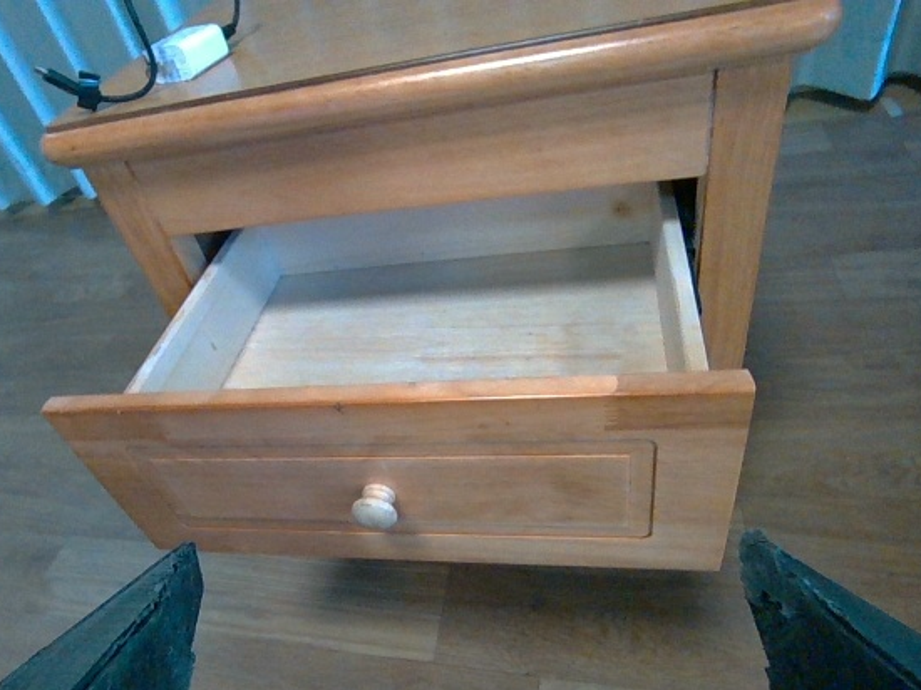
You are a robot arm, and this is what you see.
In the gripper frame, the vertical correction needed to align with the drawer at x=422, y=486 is 14.5 cm down.
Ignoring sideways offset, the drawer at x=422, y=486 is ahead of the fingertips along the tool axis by 21.4 cm.
